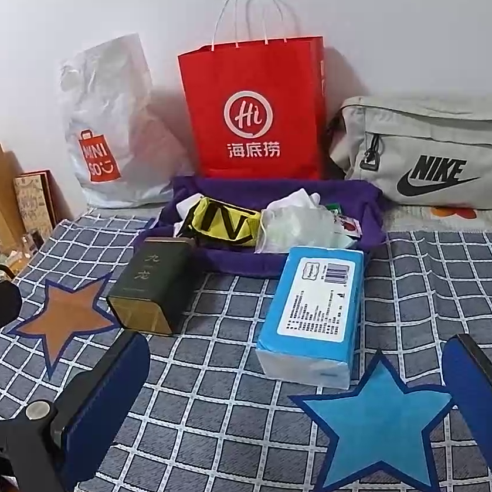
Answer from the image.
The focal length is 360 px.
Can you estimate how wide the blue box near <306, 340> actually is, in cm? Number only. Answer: 9.0
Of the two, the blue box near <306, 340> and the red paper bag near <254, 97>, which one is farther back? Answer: red paper bag
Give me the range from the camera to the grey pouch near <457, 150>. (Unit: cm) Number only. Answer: 54.1
